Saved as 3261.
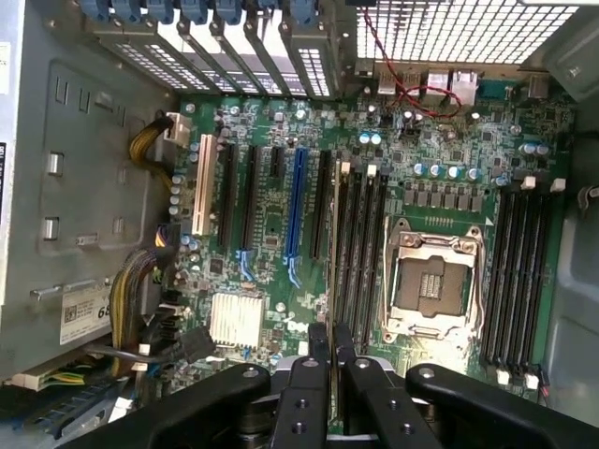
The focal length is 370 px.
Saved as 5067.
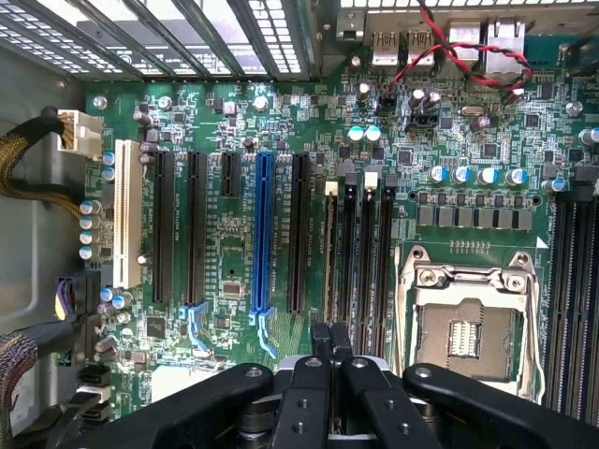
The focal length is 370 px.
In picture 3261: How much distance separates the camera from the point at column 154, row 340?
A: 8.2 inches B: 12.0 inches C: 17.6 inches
B: 12.0 inches

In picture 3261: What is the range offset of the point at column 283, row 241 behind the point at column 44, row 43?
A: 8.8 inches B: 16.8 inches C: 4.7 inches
C: 4.7 inches

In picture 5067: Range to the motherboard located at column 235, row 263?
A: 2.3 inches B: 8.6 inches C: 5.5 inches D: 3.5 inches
B: 8.6 inches

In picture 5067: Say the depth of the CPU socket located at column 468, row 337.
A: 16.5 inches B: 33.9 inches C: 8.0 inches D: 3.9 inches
C: 8.0 inches

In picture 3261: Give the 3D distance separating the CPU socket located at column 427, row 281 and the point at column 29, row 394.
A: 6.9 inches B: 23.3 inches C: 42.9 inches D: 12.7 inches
D: 12.7 inches

